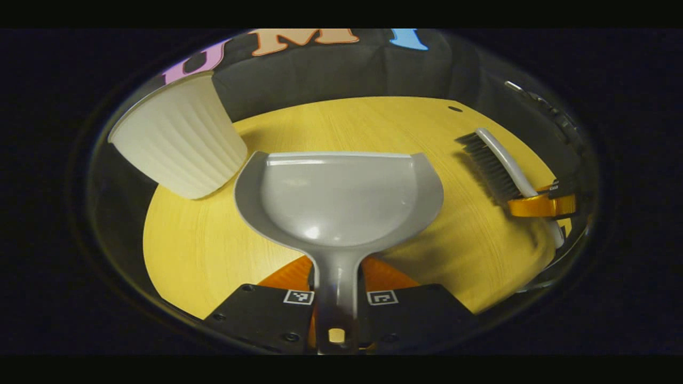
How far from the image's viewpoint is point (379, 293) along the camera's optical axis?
0.071 metres

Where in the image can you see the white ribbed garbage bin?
[179,146]

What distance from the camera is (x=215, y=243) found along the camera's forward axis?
15.4 cm

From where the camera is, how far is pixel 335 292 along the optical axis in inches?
3.71

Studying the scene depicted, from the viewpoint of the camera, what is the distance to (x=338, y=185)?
0.176 meters

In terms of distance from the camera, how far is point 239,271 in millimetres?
134

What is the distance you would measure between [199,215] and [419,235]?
11.30 inches

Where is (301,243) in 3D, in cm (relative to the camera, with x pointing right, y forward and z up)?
(-3.3, 13.5, -4.8)

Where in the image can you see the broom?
[493,162]

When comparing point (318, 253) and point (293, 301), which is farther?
point (318, 253)

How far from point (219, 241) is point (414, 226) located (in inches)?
8.32

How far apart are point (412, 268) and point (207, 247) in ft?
0.755

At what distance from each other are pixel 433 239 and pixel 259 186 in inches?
7.59

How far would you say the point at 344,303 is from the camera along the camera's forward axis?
0.289ft

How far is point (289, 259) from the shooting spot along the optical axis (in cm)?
14.3

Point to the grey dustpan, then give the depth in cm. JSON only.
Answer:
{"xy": [339, 200], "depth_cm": 16.8}

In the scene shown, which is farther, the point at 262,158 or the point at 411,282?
the point at 262,158

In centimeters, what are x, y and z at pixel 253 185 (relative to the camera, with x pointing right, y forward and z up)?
(-9.5, 16.4, 1.0)

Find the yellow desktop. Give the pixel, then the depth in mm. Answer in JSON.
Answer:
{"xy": [213, 246], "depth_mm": 152}

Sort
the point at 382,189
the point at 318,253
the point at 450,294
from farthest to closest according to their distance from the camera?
the point at 382,189 > the point at 318,253 > the point at 450,294

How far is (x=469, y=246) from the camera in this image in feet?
0.429
